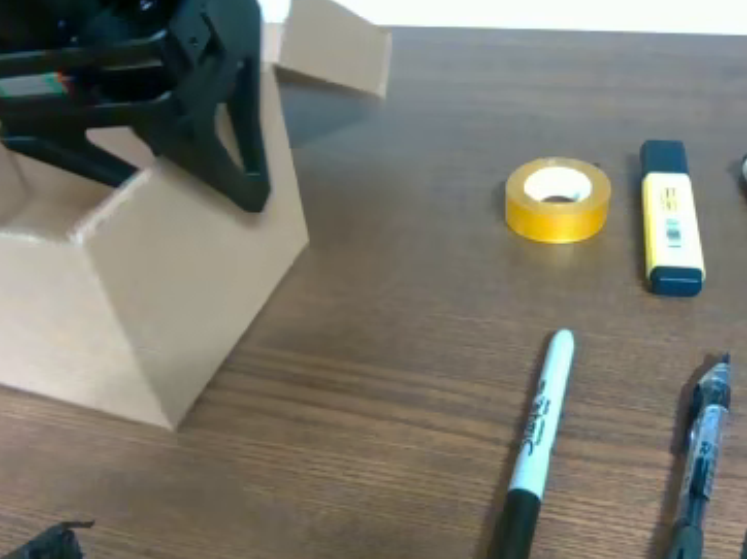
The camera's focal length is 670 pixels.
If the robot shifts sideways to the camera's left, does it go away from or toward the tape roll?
Away from.
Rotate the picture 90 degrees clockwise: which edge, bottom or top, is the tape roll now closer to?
Bottom.
